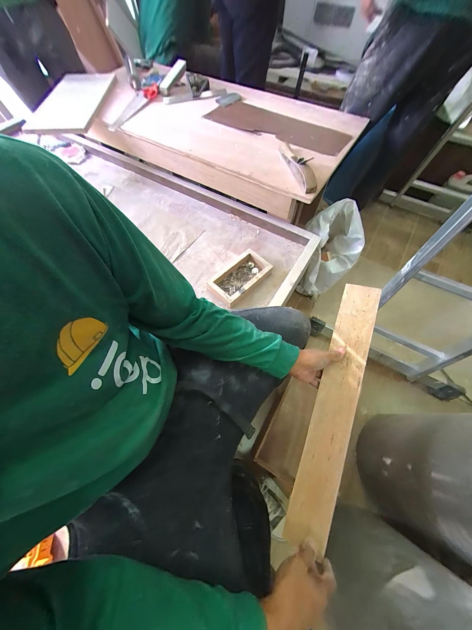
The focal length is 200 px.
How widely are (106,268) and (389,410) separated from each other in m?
1.13

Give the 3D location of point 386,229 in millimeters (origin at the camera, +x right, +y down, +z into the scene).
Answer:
(1043, -593, 1389)

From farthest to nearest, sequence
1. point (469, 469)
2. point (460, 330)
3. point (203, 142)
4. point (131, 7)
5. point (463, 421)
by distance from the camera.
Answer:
point (131, 7), point (460, 330), point (203, 142), point (463, 421), point (469, 469)

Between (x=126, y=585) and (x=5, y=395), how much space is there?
12.01 inches

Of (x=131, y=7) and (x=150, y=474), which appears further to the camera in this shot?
(x=131, y=7)

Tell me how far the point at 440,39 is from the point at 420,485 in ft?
4.59

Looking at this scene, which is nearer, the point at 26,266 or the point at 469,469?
the point at 26,266

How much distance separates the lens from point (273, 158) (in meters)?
0.76

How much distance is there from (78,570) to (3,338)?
317mm

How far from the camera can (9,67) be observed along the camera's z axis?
3.209ft

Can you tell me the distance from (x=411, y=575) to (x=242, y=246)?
3.163ft

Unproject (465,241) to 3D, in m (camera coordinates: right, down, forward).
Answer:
(1.537, -0.493, 1.345)

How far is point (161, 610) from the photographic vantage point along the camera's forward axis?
25.5 cm

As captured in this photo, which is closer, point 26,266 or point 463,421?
point 26,266

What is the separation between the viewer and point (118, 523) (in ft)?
1.12

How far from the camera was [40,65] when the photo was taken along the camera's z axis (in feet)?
3.46

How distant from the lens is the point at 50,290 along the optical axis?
0.19 meters

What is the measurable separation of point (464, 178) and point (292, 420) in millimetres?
1828

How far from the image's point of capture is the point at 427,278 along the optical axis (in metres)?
0.64

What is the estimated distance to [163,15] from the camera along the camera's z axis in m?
0.96

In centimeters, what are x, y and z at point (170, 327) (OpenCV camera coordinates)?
(-12.0, 2.3, 36.9)

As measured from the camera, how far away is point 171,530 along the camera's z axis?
0.34 meters

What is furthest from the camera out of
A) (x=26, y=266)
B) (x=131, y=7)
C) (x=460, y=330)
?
(x=131, y=7)
